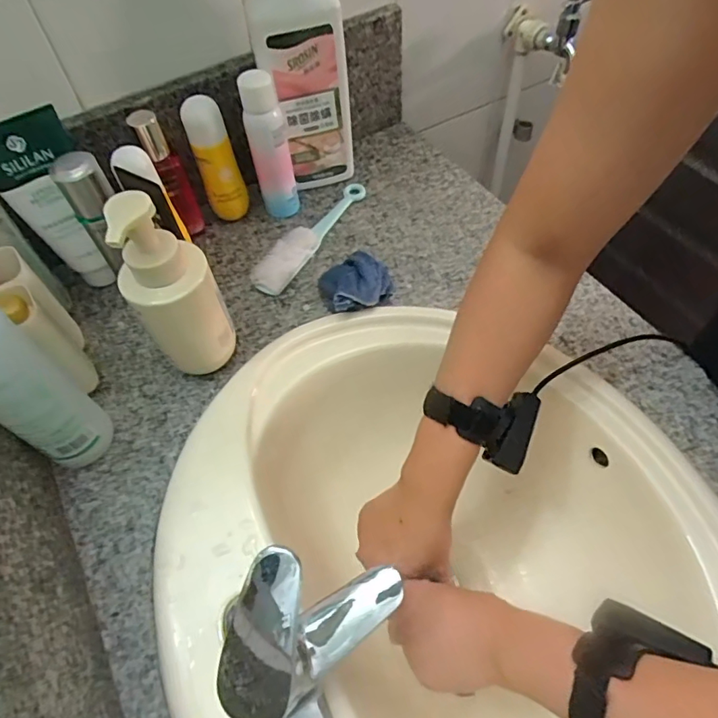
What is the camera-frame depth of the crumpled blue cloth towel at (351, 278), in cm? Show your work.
Opposite edges: (321, 298), (389, 270)
Physical span parallel to the image plane ≈ 8.2 cm
Apparent span = √((389 − 321)² + (298 − 270)²) = 74 px
Focal length ≈ 510 px
Distance = focal length × physical span / apparent span = 510 × 8.2 / 74 = 56.5 cm
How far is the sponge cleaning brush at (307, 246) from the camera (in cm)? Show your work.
Opposite edges: (357, 183), (259, 291)
Physical span parallel to the image plane ≈ 18.0 cm
Apparent span = √((357 − 259)² + (291 − 183)²) = 146 px
Distance = focal length × physical span / apparent span = 510 × 18.0 / 146 = 62.9 cm
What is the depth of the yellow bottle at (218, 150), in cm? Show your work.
Opposite edges: (194, 95), (236, 220)
Physical span parallel to the image plane ≈ 15.8 cm
Apparent span = √((236 − 194)² + (220 − 95)²) = 132 px
Distance = focal length × physical span / apparent span = 510 × 15.8 / 132 = 61.0 cm
